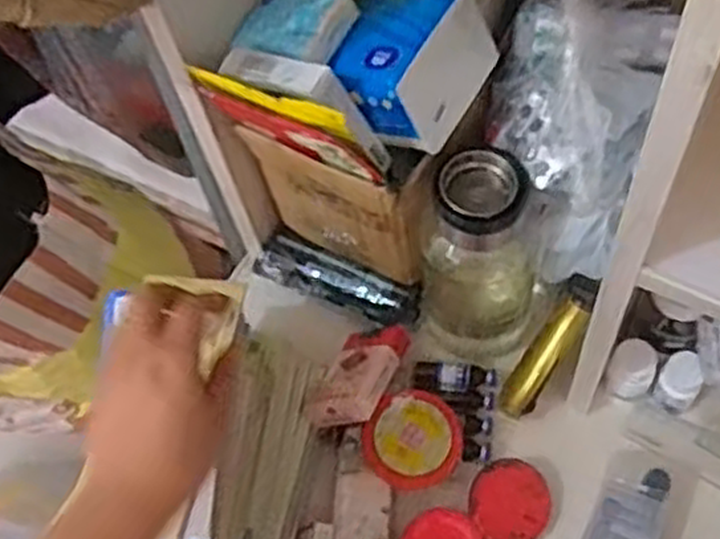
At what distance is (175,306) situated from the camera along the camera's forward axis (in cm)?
51.7

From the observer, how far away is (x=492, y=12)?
1.997 feet

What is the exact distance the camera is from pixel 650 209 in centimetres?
41.2

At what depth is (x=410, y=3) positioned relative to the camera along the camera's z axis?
562 mm

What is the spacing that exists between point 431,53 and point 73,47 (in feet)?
1.271

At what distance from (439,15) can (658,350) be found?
298 millimetres

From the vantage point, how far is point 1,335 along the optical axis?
0.652m

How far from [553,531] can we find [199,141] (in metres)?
0.383

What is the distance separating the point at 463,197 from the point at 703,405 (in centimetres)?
26.1

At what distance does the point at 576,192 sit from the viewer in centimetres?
53.6

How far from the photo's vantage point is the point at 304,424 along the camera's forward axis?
0.668 meters

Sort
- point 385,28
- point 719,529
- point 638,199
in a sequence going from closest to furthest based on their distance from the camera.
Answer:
point 638,199 < point 385,28 < point 719,529

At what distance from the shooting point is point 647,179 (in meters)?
0.396

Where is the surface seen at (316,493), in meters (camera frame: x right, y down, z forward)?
(-0.030, 0.169, 0.666)

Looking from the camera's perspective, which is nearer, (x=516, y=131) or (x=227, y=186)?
(x=516, y=131)

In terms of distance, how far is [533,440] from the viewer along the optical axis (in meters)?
0.665

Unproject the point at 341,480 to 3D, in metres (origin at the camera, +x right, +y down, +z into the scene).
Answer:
(-0.011, 0.154, 0.642)

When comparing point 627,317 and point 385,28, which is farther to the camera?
point 627,317

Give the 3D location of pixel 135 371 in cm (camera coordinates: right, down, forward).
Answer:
(-11.7, 5.4, 48.3)

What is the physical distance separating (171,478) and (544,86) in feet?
1.075

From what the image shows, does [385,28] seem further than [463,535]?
No

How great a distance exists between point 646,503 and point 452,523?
0.142m

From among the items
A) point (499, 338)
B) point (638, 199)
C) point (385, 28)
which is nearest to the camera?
point (638, 199)
